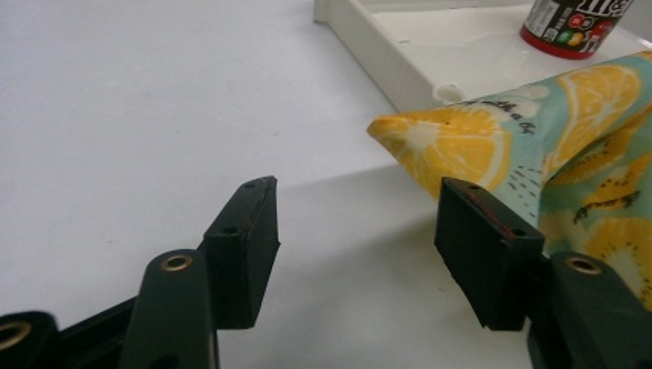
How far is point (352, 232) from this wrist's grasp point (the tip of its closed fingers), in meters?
0.04

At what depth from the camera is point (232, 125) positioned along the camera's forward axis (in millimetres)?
190

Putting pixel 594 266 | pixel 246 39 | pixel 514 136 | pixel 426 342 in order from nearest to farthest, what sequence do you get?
1. pixel 594 266
2. pixel 514 136
3. pixel 426 342
4. pixel 246 39

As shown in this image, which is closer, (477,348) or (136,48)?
(477,348)

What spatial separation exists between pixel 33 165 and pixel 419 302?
18.7cm

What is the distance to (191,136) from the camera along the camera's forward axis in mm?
181

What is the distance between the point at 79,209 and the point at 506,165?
6.70 inches

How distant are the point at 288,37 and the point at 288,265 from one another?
19.3cm

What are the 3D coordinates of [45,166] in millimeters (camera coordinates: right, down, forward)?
(-134, -9, 158)

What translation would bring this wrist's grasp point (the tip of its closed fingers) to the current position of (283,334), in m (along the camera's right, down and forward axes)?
(-0.025, 0.047, 0.008)

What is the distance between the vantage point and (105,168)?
16.1 cm

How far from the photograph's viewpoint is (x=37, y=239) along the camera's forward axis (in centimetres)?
13.5

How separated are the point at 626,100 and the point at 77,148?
0.25 meters

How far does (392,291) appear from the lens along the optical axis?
0.14 metres

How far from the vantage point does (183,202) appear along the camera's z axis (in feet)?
0.50

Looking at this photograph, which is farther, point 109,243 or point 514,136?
point 109,243

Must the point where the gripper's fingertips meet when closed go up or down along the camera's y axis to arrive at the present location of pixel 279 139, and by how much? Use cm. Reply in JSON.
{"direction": "up", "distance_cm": 3.3}

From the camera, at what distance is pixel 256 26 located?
0.27m

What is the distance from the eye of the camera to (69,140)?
0.17m

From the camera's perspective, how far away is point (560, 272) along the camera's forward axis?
61mm

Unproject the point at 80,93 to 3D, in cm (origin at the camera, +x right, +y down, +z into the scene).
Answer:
(-14.4, -5.4, 19.4)

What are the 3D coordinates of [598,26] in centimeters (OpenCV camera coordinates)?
(21.8, -12.6, 26.5)

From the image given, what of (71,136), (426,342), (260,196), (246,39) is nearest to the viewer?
(260,196)

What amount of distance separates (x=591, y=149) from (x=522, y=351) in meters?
0.09

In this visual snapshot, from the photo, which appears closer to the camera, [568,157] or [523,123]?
[523,123]

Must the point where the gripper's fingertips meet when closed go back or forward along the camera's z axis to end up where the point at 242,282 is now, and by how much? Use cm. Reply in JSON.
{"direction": "back", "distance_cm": 4.5}

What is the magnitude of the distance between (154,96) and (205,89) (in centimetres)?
2.9
